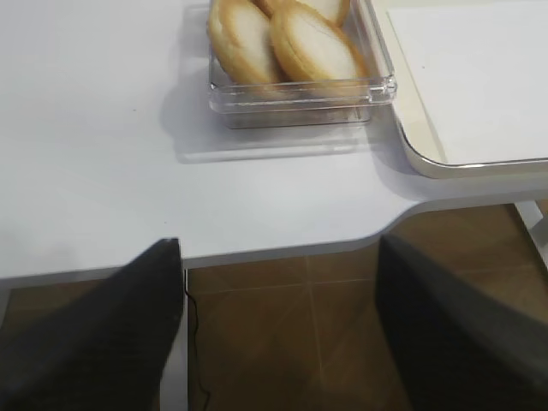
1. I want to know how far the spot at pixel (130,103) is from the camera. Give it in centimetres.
It's roughly 35.8 cm from the lens.
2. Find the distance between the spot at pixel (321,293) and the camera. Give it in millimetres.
1101 mm or so.
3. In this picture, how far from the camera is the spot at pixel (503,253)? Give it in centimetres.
It's about 116.7 cm away.
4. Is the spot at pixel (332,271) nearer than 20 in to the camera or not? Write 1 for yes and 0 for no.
0
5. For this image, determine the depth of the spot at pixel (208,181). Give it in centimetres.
Somewhere near 31.2 cm.
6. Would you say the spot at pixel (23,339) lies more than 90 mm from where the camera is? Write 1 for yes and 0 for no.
0
